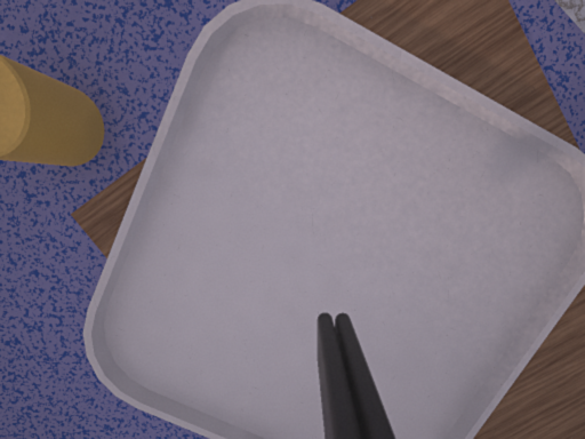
Q1. At what distance from the camera does the tray at pixel <334, 221> appear?
(1) 84 millimetres (2) 141 millimetres
A1. 2

Q2. At what distance from the camera does the cylinder at pixel <46, 119> appear?
(1) 229 millimetres (2) 105 millimetres
A2. 2

Q3. At what distance from the camera does the spot at pixel <264, 52> appear?
(1) 127 millimetres (2) 64 millimetres
A3. 1

Q4. At what distance from the camera does the spot at pixel <506, 365> appear?
(1) 32 millimetres (2) 15 millimetres (3) 149 millimetres (4) 70 millimetres
A4. 3

Q5. At what distance from the camera does the spot at pixel <46, 249> appear?
(1) 149 millimetres (2) 216 millimetres (3) 103 millimetres
A5. 1

Q6. At what distance from the camera does the spot at pixel <157, 125> appear?
(1) 526 millimetres (2) 137 millimetres (3) 269 millimetres (4) 70 millimetres
A6. 2

